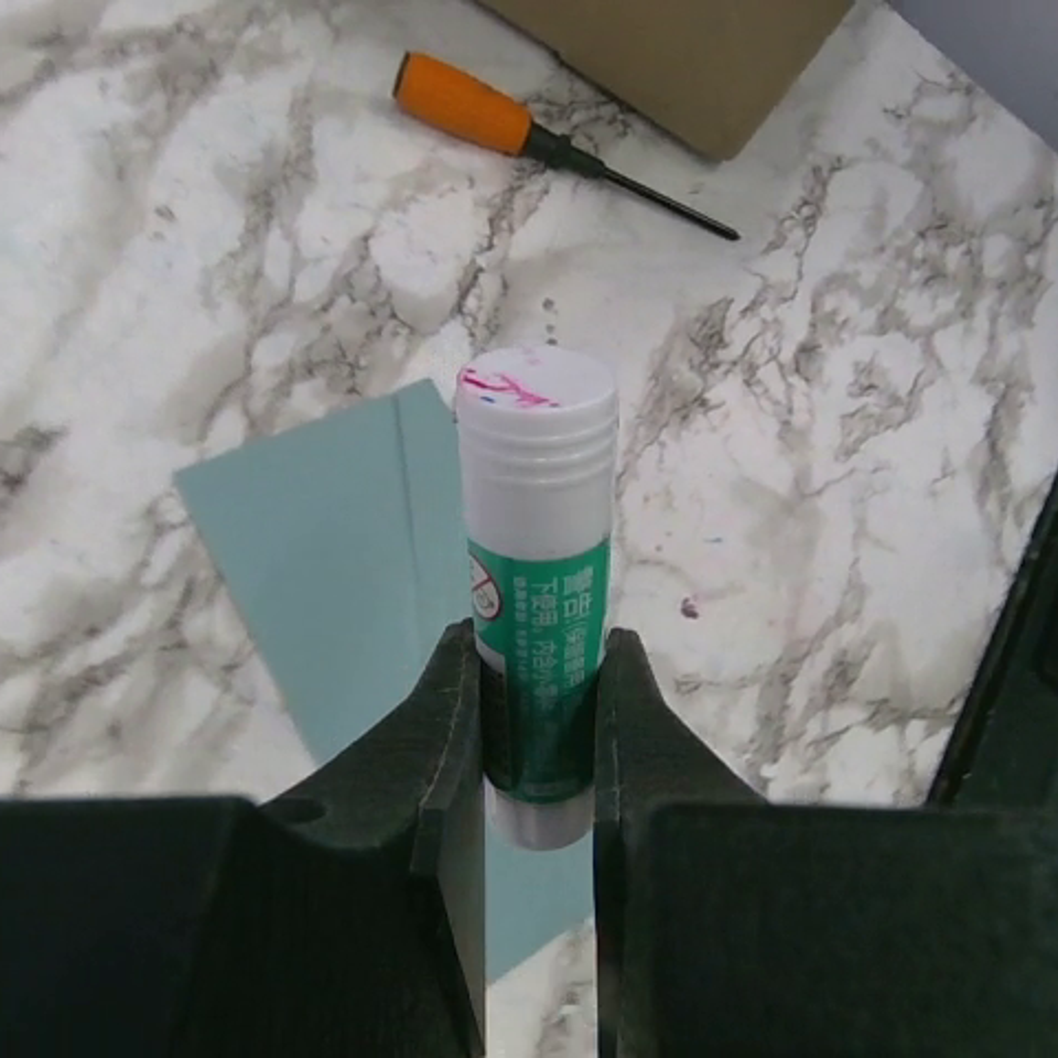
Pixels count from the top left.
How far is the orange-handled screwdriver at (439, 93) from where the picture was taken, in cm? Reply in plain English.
The orange-handled screwdriver at (439, 93) sits 39.8 centimetres from the camera.
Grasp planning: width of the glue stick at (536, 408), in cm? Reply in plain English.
To fit around the glue stick at (536, 408), the fingers should spread 1.8 centimetres.
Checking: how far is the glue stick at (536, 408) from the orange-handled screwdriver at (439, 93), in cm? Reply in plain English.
Between the glue stick at (536, 408) and the orange-handled screwdriver at (439, 93), the distance is 35.9 centimetres.
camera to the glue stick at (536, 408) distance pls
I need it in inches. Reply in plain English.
The camera sees the glue stick at (536, 408) at a depth of 4.0 inches.
